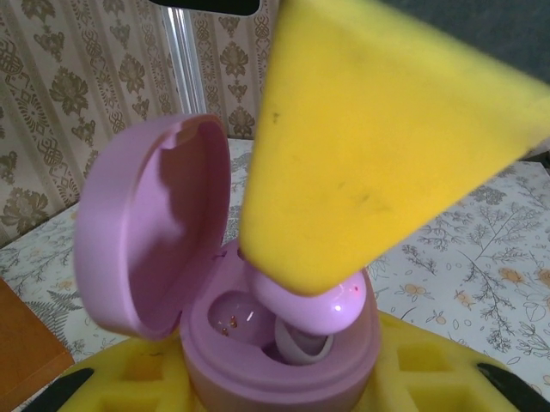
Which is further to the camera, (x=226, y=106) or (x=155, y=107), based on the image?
(x=226, y=106)

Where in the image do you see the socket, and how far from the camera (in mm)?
[229,314], 64 mm

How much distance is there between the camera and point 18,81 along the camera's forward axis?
0.456 meters

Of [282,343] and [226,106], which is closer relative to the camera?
[282,343]

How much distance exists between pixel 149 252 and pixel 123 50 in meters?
0.670

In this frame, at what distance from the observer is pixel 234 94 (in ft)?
2.496

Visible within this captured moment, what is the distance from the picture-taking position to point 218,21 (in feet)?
2.255

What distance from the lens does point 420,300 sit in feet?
1.060

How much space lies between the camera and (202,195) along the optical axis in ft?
0.297

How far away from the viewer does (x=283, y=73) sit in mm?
37

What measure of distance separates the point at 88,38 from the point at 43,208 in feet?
0.934

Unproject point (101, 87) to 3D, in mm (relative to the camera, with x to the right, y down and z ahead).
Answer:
(-307, -207, 578)

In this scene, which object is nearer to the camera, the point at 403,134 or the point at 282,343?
the point at 403,134

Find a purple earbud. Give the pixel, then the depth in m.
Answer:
(314,304), 0.052 m

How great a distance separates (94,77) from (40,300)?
385 mm

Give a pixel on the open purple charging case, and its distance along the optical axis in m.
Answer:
(275, 378), 0.051 m

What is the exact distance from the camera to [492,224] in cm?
41.8

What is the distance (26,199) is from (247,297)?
0.552m

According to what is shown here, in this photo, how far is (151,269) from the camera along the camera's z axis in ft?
0.222

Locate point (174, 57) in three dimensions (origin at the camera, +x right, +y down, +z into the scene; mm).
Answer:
(-227, -327, 728)
